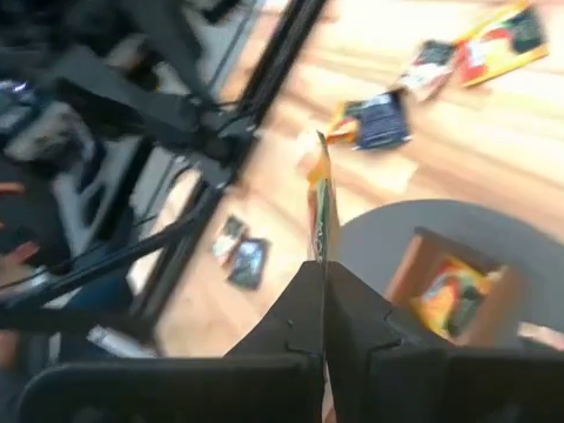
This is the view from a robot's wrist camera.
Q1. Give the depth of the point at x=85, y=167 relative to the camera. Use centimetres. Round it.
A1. 97 centimetres

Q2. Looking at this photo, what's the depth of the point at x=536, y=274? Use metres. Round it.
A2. 0.31 metres

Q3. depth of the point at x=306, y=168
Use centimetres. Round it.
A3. 54 centimetres

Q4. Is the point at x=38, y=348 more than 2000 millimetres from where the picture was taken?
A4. nope

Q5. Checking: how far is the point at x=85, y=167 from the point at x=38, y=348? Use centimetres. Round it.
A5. 68 centimetres

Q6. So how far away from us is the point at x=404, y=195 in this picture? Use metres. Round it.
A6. 0.42 metres

